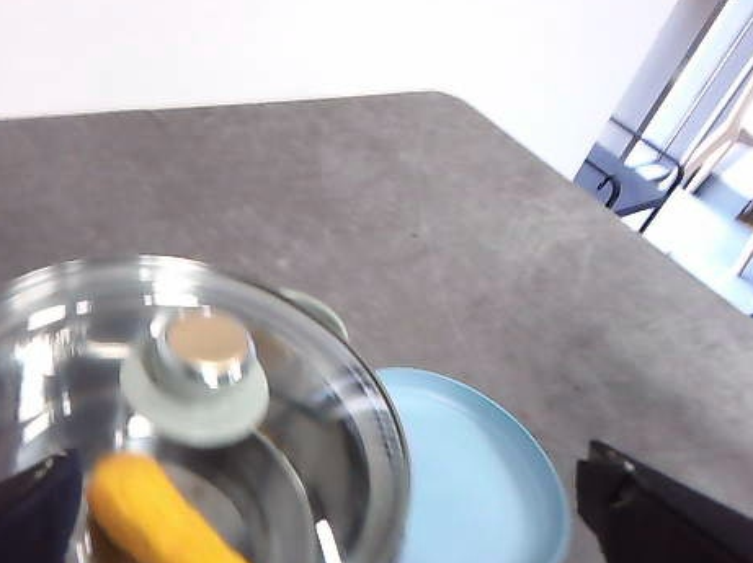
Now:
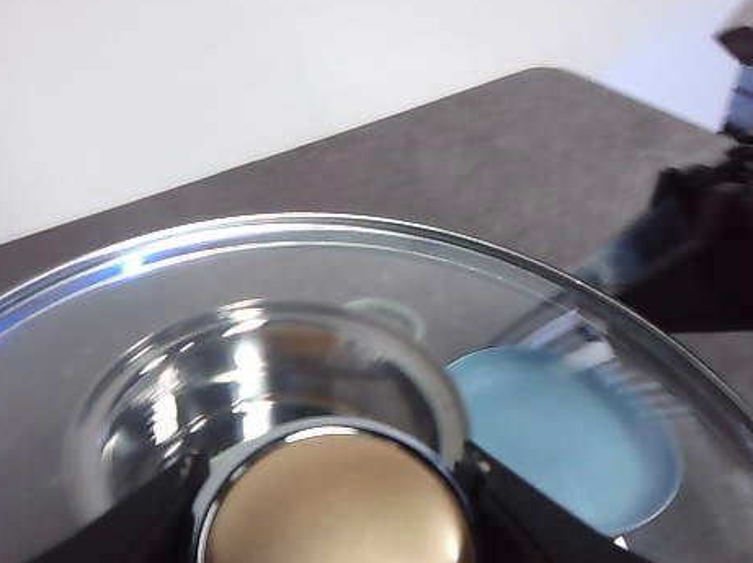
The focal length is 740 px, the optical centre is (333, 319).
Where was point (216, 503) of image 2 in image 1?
moved
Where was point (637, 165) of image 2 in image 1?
[523, 212]
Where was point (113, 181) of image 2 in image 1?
out of view
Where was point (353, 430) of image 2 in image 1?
moved
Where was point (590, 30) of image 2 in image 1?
[492, 69]
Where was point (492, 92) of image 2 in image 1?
[396, 104]
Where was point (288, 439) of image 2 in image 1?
moved
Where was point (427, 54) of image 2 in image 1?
[346, 48]
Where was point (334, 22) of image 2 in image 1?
out of view
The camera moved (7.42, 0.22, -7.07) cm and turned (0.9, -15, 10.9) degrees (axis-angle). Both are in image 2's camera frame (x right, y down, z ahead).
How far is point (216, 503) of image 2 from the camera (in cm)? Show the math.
In image 1: it moved, so can't triangulate
Depth by eye ≈ 10.3 cm
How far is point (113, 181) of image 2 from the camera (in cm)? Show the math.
In image 1: out of view, so can't triangulate
Depth by eye ≈ 87.6 cm
